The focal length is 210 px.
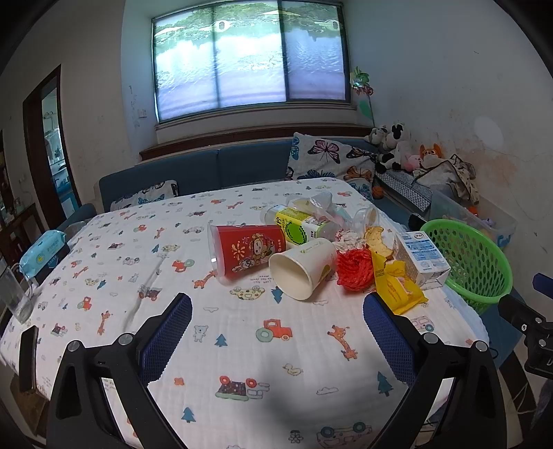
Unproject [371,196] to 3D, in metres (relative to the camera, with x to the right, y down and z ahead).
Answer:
(0.586, -0.241, 1.204)

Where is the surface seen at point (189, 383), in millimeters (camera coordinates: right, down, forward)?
(-97, 166, 182)

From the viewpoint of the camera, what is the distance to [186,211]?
57.0 centimetres

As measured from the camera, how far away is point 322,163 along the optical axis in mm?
1252

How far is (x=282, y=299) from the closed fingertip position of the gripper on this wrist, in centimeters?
16.8

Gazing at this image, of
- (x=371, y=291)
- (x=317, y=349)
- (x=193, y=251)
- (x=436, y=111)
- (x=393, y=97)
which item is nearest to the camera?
(x=317, y=349)

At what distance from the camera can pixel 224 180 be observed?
1.369 m

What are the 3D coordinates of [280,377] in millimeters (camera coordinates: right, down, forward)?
(5, 152, 191)

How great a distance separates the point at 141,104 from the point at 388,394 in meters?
2.248

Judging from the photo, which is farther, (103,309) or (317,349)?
(103,309)

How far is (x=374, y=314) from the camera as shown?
0.096 meters

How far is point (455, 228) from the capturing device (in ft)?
1.324

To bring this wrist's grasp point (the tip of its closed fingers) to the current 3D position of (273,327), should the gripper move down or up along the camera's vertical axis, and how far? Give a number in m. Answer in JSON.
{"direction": "down", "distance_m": 0.081}

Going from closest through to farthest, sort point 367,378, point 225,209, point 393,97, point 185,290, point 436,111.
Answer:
point 367,378 < point 185,290 < point 225,209 < point 436,111 < point 393,97

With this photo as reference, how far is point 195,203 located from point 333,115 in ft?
6.120

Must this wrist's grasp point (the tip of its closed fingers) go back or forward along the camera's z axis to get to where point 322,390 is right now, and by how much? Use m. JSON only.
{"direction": "forward", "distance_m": 0.043}

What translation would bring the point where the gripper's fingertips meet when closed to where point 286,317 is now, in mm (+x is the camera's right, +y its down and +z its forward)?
(13, 72, 131)

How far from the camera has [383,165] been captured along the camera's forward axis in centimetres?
126.3

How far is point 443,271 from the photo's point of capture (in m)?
0.242

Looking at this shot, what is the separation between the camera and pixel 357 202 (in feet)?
1.770

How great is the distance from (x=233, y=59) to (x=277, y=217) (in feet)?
6.858

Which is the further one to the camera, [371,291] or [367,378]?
[371,291]

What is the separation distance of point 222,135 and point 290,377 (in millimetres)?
1669

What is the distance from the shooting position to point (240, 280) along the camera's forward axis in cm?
32.5

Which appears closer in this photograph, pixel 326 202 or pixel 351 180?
pixel 326 202

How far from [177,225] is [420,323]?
54.9cm

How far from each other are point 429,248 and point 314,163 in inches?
42.45
